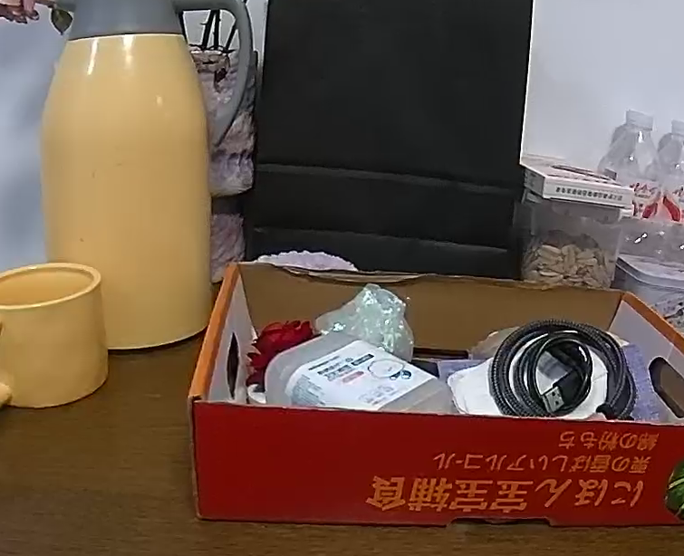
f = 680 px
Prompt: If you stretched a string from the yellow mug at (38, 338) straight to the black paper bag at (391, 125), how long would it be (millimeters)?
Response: The distance is about 382 millimeters.

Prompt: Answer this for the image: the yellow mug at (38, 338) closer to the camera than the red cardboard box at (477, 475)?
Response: no

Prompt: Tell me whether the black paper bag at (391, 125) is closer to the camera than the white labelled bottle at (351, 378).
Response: no

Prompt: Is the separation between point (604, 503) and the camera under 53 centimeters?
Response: yes

